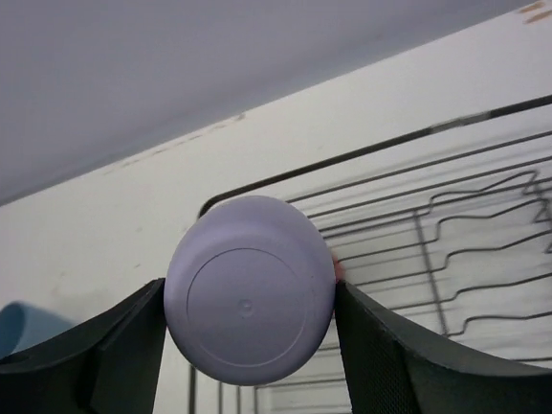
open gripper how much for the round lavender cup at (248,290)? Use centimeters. approx. 5.4 centimetres
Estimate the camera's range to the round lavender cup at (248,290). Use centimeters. approx. 11.5 centimetres
